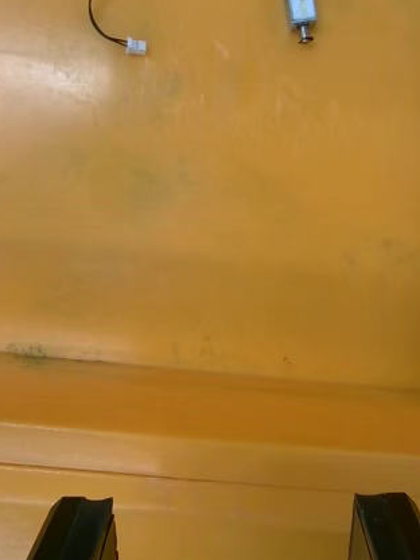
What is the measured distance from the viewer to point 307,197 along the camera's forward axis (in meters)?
0.238

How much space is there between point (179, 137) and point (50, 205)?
0.065 m

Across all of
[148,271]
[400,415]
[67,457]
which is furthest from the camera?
[148,271]

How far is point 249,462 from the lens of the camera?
185 mm

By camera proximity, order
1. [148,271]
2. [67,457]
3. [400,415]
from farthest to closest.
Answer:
[148,271]
[400,415]
[67,457]

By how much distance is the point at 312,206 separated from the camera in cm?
23.9

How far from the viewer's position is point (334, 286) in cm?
24.3

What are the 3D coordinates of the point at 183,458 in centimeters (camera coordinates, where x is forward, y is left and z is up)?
(18.5, 0.9, -6.1)

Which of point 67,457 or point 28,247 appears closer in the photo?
point 67,457

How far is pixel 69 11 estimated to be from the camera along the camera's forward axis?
228 mm

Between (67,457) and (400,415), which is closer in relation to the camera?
(67,457)

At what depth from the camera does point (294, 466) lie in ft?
0.607

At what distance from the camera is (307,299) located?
244 millimetres

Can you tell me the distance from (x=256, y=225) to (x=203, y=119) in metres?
0.053

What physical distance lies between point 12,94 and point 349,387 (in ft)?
0.662

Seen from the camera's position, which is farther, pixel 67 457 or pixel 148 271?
pixel 148 271

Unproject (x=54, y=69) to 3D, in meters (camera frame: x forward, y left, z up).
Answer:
(0.231, 0.068, 0.092)

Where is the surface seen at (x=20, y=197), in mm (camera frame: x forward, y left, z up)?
(239, 84, 37)

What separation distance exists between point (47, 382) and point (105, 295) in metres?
0.046

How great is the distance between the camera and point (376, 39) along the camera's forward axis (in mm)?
230

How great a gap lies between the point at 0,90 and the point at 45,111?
0.82 inches

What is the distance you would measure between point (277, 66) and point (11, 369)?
6.97 inches

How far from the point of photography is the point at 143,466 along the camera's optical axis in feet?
0.608
